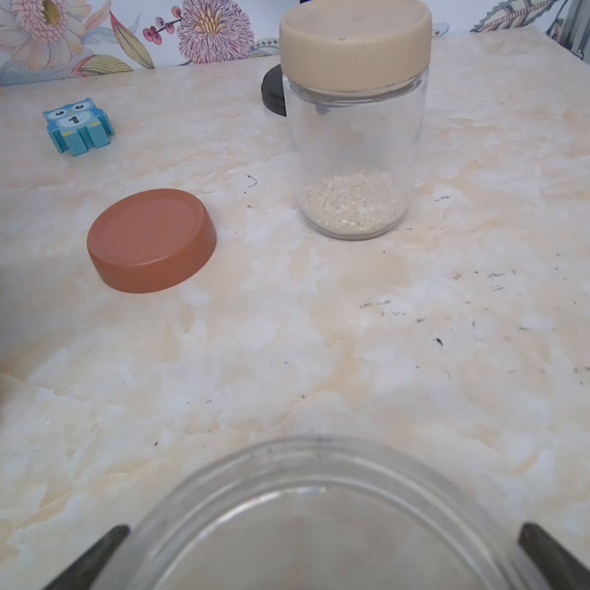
what is distance between the blue owl block near <80, 128> and the beige lid near <350, 44>
In inches, please.
Answer:
approximately 11.9 in
Judging by the image, how wide do you think the reddish-brown lid near <153, 237> is, in inches?
Answer:
approximately 3.1 in
Is the blue owl block or is the reddish-brown lid near <153, 237> the farther one from the camera?
Answer:
the blue owl block
